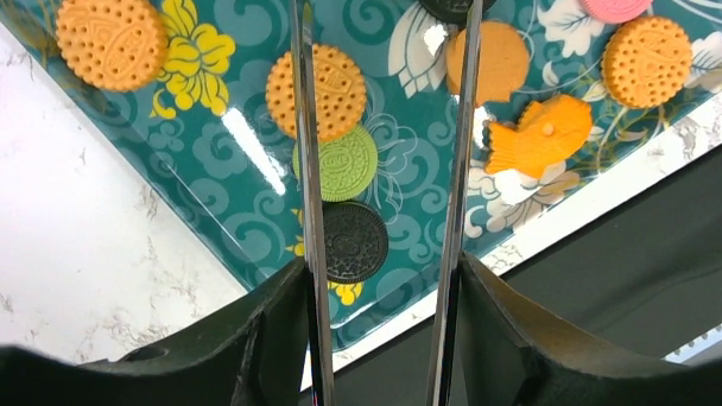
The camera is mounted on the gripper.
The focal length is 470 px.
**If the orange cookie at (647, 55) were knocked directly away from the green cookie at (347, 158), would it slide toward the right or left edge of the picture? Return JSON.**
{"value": "right"}

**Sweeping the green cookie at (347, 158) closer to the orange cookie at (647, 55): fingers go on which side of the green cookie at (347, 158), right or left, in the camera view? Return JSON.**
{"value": "left"}

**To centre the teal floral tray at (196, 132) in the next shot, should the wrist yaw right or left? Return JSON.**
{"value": "left"}

